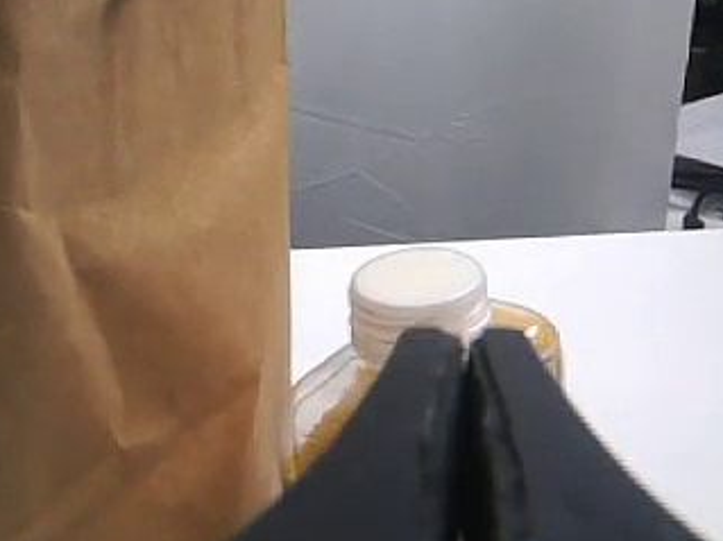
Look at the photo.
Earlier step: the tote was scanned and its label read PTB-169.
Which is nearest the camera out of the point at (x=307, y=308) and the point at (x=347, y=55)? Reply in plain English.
The closer one is the point at (x=307, y=308).
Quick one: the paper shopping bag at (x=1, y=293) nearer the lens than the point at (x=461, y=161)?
Yes.
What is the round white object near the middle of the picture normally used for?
Closing a container
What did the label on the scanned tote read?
PTB-169
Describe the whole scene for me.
A brown paper bag stands on the left of a white surface, next to a clear container with a white cap and yellow-orange contents. Dark gripper fingers reach in from the bottom, partly covering the container. A grey panel stands behind, with some dark items at the right edge.
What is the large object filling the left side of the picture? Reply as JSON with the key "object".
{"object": "brown paper bag"}
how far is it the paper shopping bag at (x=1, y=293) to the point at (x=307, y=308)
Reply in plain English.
My estimate is 40.9 centimeters.
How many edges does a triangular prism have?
Nine edges
